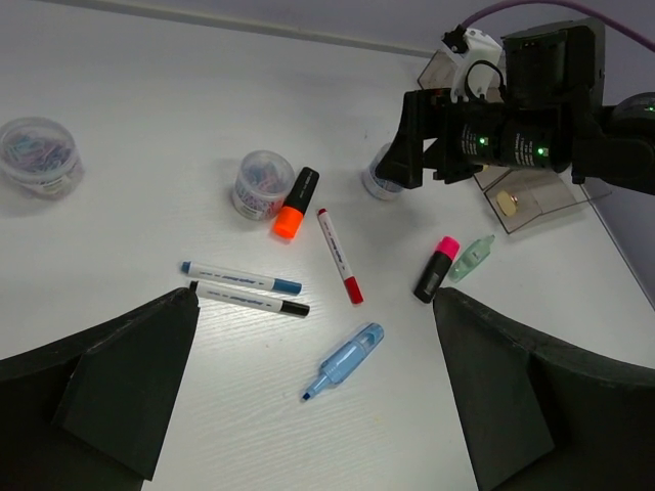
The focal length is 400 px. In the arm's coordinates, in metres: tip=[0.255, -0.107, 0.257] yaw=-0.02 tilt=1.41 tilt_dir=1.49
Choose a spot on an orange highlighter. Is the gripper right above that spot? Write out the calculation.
Orange highlighter: at (292, 214)
Where the gripper would land: (218, 399)
Error right in the image ≈ 0.054 m
Error up in the image ≈ 0.199 m
Image right, in the arm's axes = (cos(yaw), sin(yaw)) = (cos(-0.02), sin(-0.02)) = (1.000, -0.020)
Image up, in the arm's axes = (-sin(yaw), cos(yaw)) = (0.020, 1.000)
Move = error right × image right + error up × image up = 0.054 × (1.000, -0.020) + 0.199 × (0.020, 1.000) = (0.058, 0.198) m
Goal = tip + move = (0.255, -0.107) + (0.058, 0.198) = (0.313, 0.091) m
Distance to move = √(0.058² + 0.198²) = 0.206 m
Lined up (within 0.02 m)? 0.206 ≥ 0.02, so no
